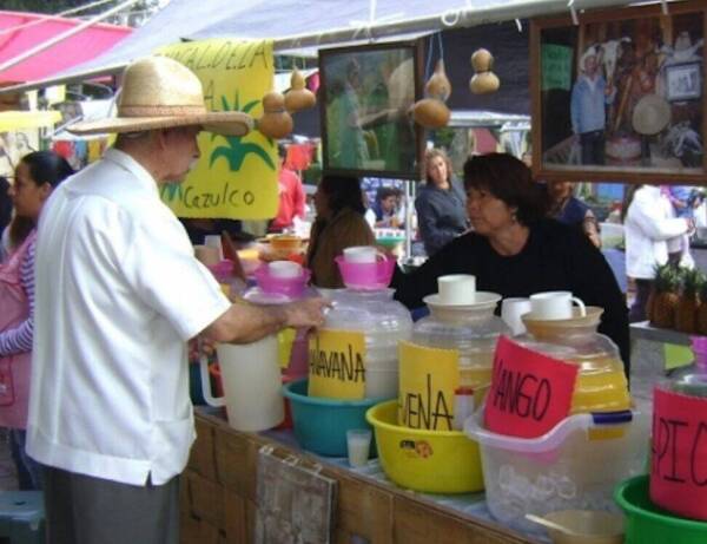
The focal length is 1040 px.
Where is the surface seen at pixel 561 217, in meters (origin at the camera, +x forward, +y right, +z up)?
(6.30, 1.26, 0.33)

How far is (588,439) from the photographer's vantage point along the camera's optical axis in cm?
178

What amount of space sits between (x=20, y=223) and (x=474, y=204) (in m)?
1.75

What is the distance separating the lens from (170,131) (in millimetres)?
2227

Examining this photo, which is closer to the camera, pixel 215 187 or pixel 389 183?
pixel 215 187

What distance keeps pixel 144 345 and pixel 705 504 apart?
3.75 ft

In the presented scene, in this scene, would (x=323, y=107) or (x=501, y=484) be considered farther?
(x=323, y=107)

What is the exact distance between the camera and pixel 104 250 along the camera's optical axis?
2049mm

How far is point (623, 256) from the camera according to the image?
899 cm

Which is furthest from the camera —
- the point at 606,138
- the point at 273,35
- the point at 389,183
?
the point at 389,183

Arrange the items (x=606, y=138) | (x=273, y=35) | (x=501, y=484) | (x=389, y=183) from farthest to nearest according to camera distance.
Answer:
(x=389, y=183) → (x=273, y=35) → (x=606, y=138) → (x=501, y=484)

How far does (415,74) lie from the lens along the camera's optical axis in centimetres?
288

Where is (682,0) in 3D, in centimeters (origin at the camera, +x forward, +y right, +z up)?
(210, 67, 55)

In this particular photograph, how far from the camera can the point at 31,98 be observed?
359 inches

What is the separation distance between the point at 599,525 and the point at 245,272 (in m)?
1.82

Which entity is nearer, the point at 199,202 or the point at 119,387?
the point at 119,387

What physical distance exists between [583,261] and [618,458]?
4.05ft

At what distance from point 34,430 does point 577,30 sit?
4.90ft

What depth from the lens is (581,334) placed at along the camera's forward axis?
1867mm

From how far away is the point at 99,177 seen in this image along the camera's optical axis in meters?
2.15

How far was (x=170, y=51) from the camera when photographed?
362 centimetres

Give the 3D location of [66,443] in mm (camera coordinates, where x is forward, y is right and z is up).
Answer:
(2158, -596, -355)

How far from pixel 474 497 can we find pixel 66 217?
3.25 feet
